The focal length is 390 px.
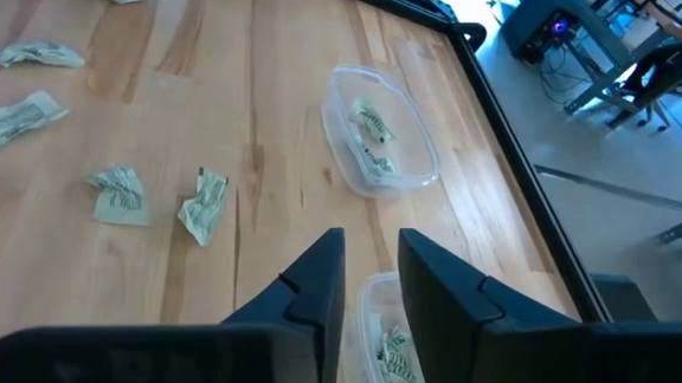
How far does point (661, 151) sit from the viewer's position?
11.377 ft

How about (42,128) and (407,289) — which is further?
(42,128)

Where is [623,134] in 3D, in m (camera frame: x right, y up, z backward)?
(2.491, 0.506, -3.342)

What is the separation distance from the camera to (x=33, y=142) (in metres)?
0.259

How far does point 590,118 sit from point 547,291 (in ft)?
11.404

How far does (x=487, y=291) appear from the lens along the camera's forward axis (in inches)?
2.73

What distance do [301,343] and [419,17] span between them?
26.99 inches

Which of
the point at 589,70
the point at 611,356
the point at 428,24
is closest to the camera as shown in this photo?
the point at 611,356

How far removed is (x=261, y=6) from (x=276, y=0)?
34 millimetres

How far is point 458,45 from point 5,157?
62.6 cm

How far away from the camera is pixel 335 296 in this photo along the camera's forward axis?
3.02 inches

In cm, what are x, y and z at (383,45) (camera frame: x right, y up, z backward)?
(6.1, 21.2, -55.3)

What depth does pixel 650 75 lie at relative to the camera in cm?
308.0

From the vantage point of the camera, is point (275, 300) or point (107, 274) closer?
point (275, 300)

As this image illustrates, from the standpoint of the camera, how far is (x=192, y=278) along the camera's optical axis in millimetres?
256

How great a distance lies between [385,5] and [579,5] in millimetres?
3321

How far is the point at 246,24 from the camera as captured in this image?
1.445 feet

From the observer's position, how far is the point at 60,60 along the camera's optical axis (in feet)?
0.980

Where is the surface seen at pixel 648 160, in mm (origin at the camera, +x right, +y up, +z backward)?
(2614, 267, -3223)

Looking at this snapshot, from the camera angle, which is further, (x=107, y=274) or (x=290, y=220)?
(x=290, y=220)

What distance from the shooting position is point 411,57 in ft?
1.870

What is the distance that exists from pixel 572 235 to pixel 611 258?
280 mm

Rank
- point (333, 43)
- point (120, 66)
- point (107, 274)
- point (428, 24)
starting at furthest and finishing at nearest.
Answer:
1. point (428, 24)
2. point (333, 43)
3. point (120, 66)
4. point (107, 274)
